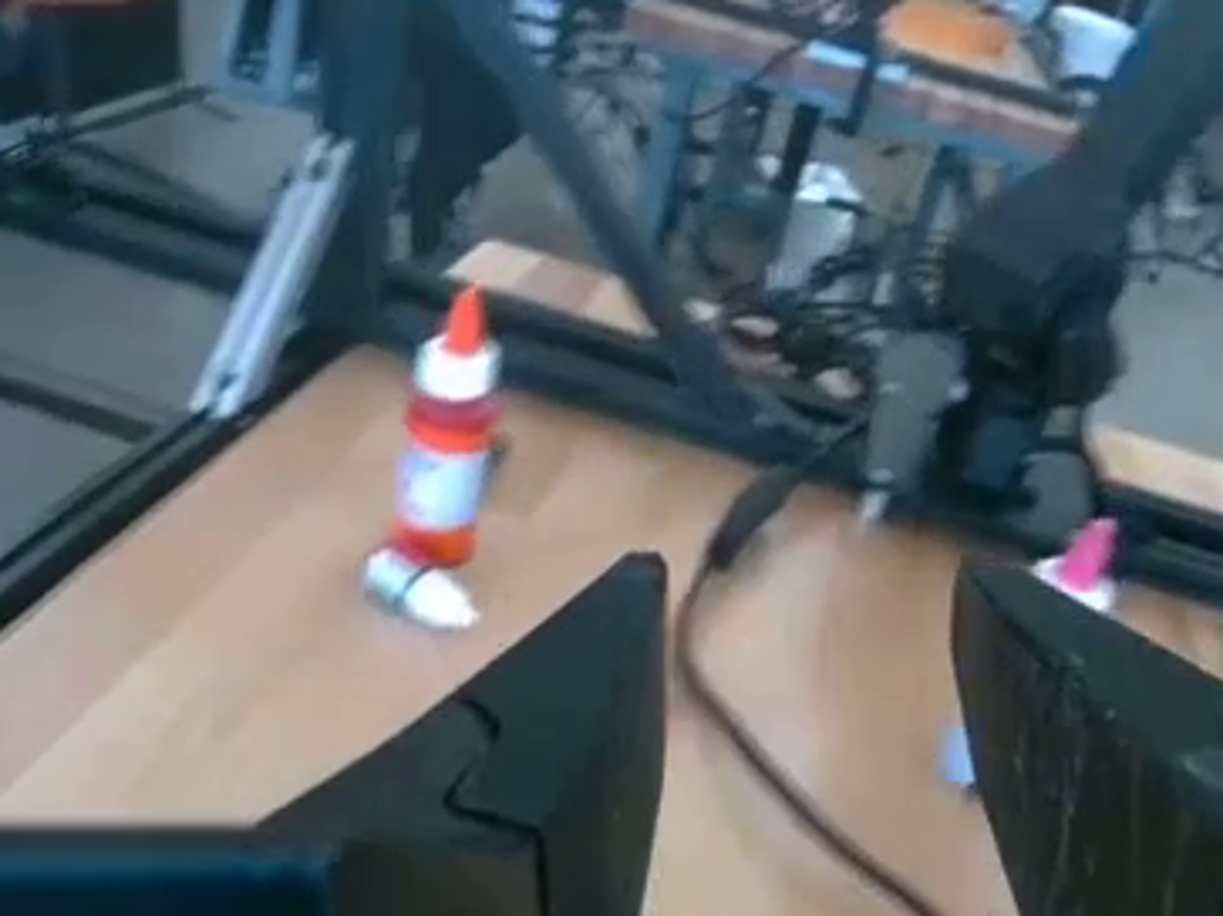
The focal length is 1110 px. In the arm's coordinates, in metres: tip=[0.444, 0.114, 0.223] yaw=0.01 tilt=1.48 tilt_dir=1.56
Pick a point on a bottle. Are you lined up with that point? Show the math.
Bottle: pixel (443, 466)
Where the gripper would land if it went straight down: below the picture
Gap right in the picture ≈ -0.083 m
Gap up in the picture ≈ 0.287 m
Picture right, in the arm's axes = (cos(yaw), sin(yaw)) = (cos(0.01), sin(0.01)) = (1.000, 0.010)
Picture up, in the arm's axes = (-sin(yaw), cos(yaw)) = (-0.010, 1.000)
Move = gap right * picture right + gap up * picture up = -0.083 * (1.000, 0.010) + 0.287 * (-0.010, 1.000) = (-0.086, 0.286) m
Target = tip + move = (0.444, 0.114) + (-0.086, 0.286) = (0.358, 0.400) m
Length of the move = sqrt((-0.086)^2 + 0.286^2) = 0.299 m
Lined up (within 0.02 m)? 0.299 >= 0.02, so no
